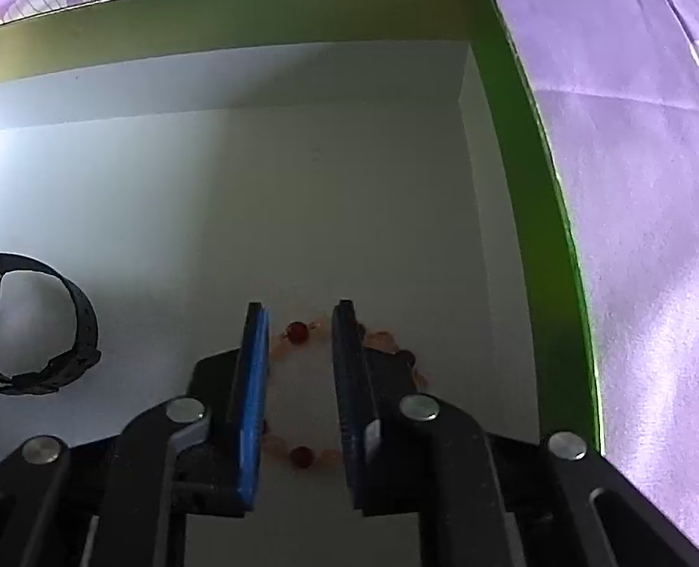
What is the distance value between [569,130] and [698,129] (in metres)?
0.087

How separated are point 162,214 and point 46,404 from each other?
0.314ft

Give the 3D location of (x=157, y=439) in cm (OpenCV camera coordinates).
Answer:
(-3.0, 2.6, 7.1)

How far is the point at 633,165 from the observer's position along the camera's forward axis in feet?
0.646

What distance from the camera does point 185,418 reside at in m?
0.077

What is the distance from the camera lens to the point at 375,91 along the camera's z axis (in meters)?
0.202

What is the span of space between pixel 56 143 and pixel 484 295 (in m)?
0.218

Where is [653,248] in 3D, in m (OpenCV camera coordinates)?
(0.133, -0.009, 0.181)

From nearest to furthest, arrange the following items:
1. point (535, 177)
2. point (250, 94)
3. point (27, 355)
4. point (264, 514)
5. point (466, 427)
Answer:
1. point (466, 427)
2. point (535, 177)
3. point (264, 514)
4. point (27, 355)
5. point (250, 94)

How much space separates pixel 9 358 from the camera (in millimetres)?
169

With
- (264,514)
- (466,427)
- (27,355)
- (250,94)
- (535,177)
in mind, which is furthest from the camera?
(250,94)

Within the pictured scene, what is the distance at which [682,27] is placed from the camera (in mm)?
235

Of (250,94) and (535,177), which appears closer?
(535,177)

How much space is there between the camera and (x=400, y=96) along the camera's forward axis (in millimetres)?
204

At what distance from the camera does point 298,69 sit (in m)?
0.190

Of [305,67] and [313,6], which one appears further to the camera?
[305,67]

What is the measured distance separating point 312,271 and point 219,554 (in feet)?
0.363

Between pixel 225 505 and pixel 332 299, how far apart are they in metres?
0.112

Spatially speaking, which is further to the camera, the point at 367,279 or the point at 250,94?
the point at 250,94

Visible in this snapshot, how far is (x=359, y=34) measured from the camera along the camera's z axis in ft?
0.570

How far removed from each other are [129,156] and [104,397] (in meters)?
0.113

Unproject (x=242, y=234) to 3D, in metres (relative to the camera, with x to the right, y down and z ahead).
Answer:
(-0.043, -0.019, 0.188)

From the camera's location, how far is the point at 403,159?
198mm
